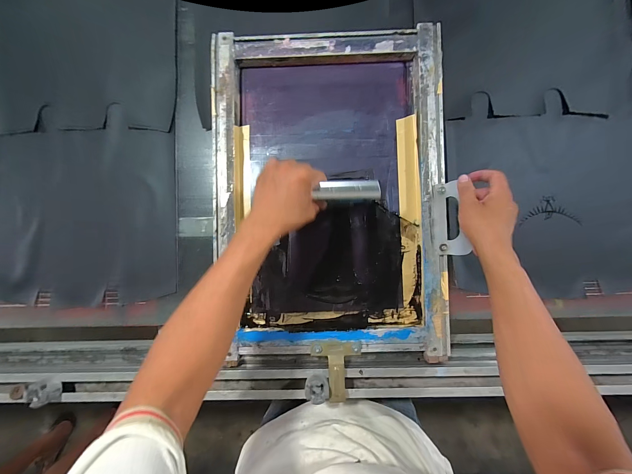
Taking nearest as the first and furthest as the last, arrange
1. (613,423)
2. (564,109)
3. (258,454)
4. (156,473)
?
(156,473) → (613,423) → (258,454) → (564,109)

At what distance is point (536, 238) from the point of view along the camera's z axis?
48.6 centimetres

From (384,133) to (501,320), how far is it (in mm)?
345

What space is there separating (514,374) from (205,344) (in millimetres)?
341

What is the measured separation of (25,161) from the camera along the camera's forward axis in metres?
0.499

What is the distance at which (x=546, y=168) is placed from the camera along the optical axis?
0.493 m

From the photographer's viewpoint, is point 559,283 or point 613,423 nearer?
point 613,423

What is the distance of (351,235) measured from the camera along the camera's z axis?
1.600 ft

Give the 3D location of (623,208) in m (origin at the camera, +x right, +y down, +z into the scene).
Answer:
(0.543, -0.050, 0.478)

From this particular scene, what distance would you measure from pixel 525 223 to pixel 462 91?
0.893 ft

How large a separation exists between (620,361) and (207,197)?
790 mm

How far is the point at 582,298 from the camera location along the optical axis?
480 mm

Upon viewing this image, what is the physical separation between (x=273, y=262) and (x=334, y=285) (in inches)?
4.66

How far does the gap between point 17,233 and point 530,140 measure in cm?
96.3

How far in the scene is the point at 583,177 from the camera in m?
0.487

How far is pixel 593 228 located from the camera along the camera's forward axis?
47.5cm

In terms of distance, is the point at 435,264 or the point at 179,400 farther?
the point at 435,264

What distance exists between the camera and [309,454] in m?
0.394

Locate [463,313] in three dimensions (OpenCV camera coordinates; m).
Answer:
(0.262, 0.137, 0.484)

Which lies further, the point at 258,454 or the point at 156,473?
the point at 258,454

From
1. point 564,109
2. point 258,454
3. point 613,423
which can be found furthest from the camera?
point 564,109

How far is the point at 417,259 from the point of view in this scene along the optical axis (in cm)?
48.5

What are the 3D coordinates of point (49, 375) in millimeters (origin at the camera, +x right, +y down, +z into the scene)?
(-451, 235, 460)
